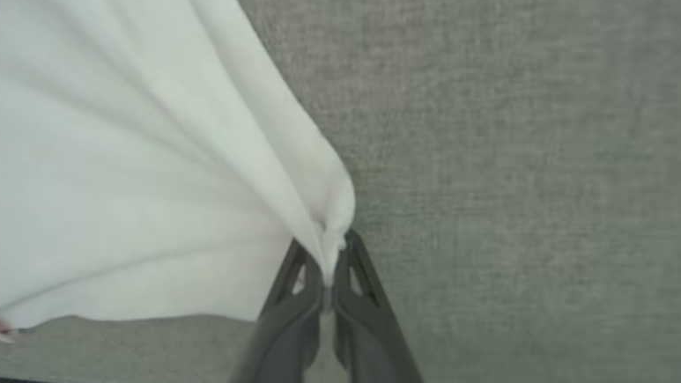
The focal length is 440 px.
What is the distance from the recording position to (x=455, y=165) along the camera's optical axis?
0.321 feet

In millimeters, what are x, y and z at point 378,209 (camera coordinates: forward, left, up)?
(103, -9, -4)

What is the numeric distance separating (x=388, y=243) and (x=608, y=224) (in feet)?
0.156

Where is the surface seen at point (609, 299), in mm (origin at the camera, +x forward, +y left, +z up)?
(103, -62, -25)

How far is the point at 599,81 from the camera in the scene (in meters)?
0.089

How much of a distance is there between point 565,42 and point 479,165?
0.094ft

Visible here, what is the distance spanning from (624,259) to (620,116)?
32 mm

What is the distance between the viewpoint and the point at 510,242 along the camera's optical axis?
102 millimetres

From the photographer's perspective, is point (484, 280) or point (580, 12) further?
point (484, 280)

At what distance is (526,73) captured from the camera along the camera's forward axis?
88mm

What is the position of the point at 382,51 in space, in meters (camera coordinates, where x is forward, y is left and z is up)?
(0.092, -0.009, 0.029)

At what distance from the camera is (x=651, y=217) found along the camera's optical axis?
96mm

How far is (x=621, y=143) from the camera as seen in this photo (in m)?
0.092

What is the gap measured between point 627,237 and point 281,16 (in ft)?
0.293

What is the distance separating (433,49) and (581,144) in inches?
1.44

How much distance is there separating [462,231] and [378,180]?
23 mm

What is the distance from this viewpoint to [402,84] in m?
0.094

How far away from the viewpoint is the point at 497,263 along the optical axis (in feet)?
0.339

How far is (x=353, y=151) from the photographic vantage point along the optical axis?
0.100 meters
